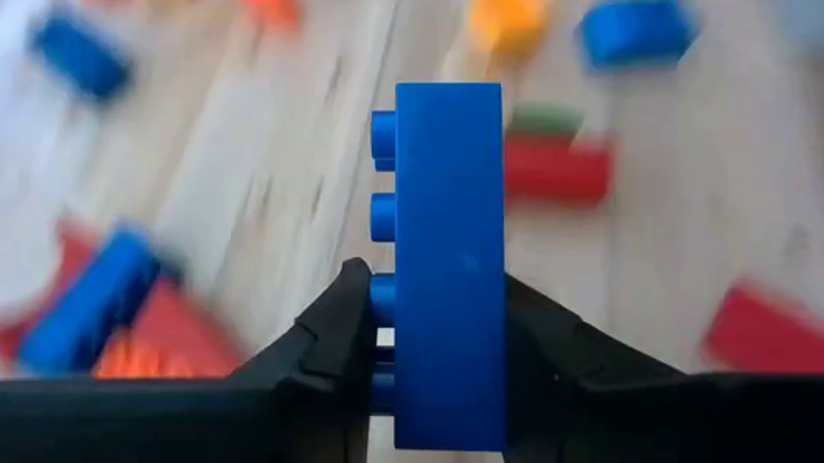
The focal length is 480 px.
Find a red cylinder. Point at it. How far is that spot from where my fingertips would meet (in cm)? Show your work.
Where the fingertips would meet: at (420, 286), depth ≈ 11.0 cm
Red cylinder: at (558, 171), depth ≈ 20.5 cm
Forward = object depth − fingertip depth = 20.5 − 11.0 = 9.5 cm
Right of the fingertips ≈ 6.9 cm
Down from the fingertips ≈ -3.3 cm
Total distance = √(forward² + right² + down²) = √(9.5² + 6.9² + (-3.3)²) = 12.2 cm
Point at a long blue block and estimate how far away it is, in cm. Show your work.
Pixel: (99, 306)
Edges: (69, 288), (113, 327)
Size in pixels = √((113 − 69)² + (327 − 288)²) = 59 px
Physical size ≈ 2.5 cm
Distance = focal length × physical size ÷ size in pixels = 480 × 2.5 ÷ 59 = 20.3 cm
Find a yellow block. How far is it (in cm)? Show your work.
Pixel: (510, 8)
Edges: (467, 23), (549, 13)
Size in pixels = √((549 − 467)² + (23 − 13)²) = 83 px
Physical size ≈ 4.3 cm
Distance = focal length × physical size ÷ size in pixels = 480 × 4.3 ÷ 83 = 24.9 cm
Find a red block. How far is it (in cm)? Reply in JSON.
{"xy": [768, 337], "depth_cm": 17.1}
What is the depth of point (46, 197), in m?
0.26
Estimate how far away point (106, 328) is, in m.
0.19
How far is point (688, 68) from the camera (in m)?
0.25
